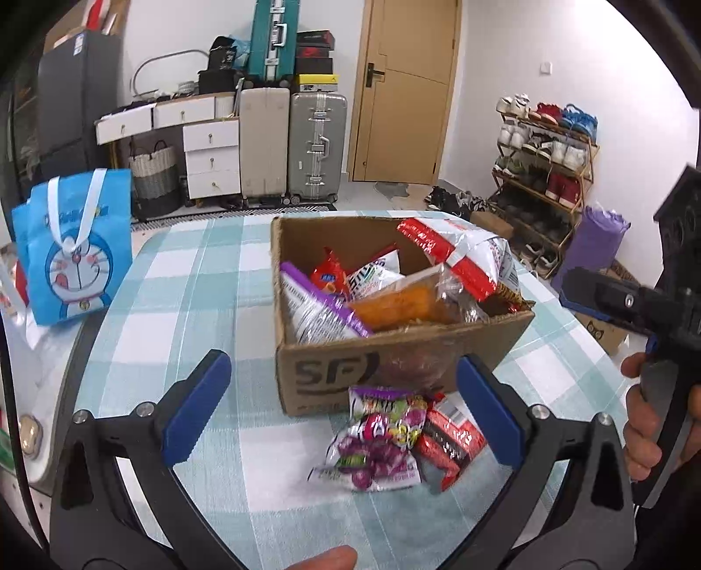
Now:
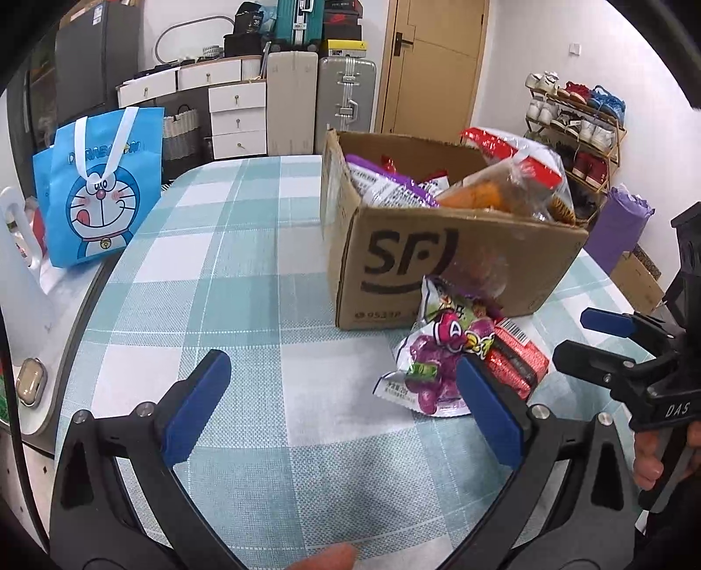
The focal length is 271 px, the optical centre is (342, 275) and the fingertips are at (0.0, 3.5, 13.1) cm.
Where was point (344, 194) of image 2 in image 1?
[275, 316]
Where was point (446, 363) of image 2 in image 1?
[376, 451]
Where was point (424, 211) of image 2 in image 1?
[340, 344]
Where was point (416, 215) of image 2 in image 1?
[333, 348]
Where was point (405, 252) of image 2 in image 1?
[329, 371]
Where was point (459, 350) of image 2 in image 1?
[386, 443]
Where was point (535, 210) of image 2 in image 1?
[468, 310]
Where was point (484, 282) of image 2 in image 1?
[417, 375]
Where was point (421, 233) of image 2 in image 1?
[341, 358]
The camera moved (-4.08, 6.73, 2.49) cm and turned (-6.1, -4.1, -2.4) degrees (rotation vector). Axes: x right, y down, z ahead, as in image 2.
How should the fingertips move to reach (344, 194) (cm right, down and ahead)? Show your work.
Match in image 1: (275, 316)
Lens distortion: small
Corrected for the turn = (275, 316) rotated by (6.1, 4.1, 2.4) degrees = (295, 284)
Parallax in y = 284 - 194 = 90 px
Pixels from centre = 284 - 275 = 9 px
Depth = (focal length × move down - pixels from centre × move ahead) / parallax = (271 × 6.73 - 9 × 2.49) / 90 = (1823.83 - 22.41) / 90 = 1801.42 / 90 = 20.0 cm
Right of the camera = (x - centre x) × depth / focal length = (344 - 342) × 20.0 / 271 = 0.1 cm
Down from the camera = (y - centre y) × depth / focal length = (194 - 275) × 20.0 / 271 = -6.0 cm
Offset = (right, down, depth) - fingertips = (0.1, -6.0, 20.0) - (0.0, 3.5, 13.1) = (0.1, -9.5, 6.9) cm
Would the fingertips close on that exact spot? no
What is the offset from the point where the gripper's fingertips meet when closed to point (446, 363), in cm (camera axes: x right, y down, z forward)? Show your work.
Match in image 1: (376, 451)
Lens distortion: too large to triangulate
Depth ≈ 18.2 cm
Right of the camera ≈ 7.7 cm
Down from the camera ≈ 6.5 cm
Offset = (right, down, depth) - fingertips = (7.7, 6.5, 18.2) - (0.0, 3.5, 13.1) = (7.7, 3.0, 5.1) cm
Would the fingertips close on that exact spot? no
